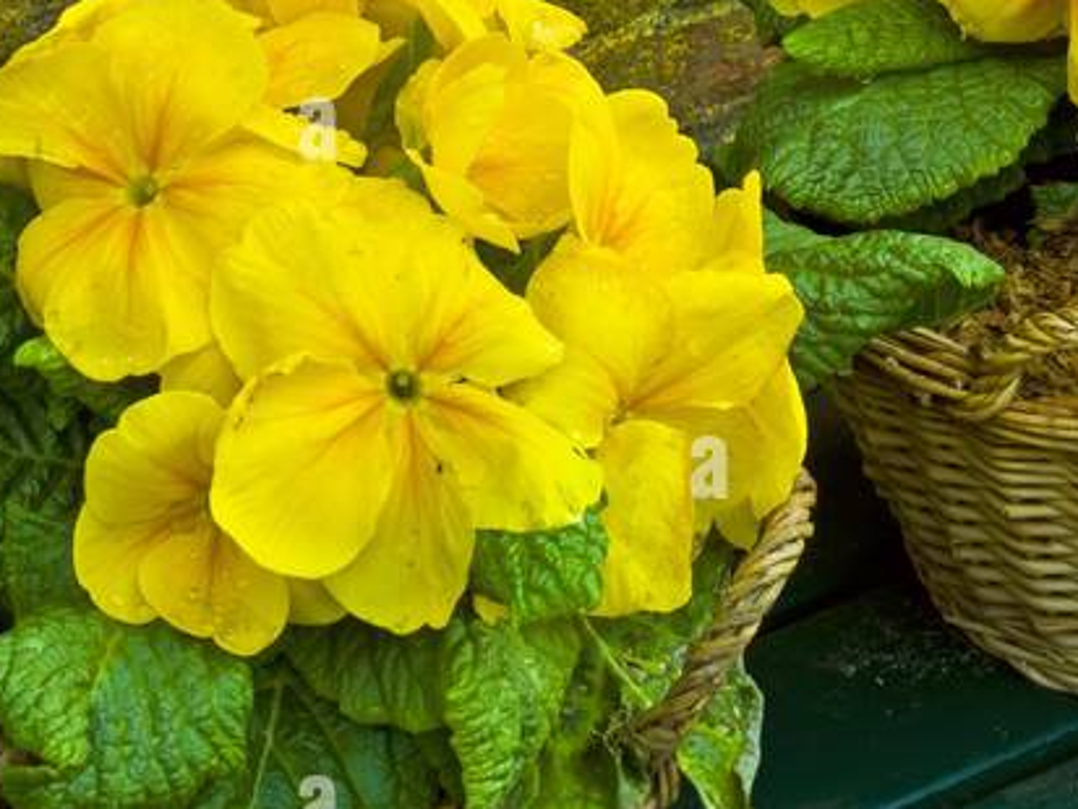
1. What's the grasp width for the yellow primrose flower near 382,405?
Probably around 6.9cm.
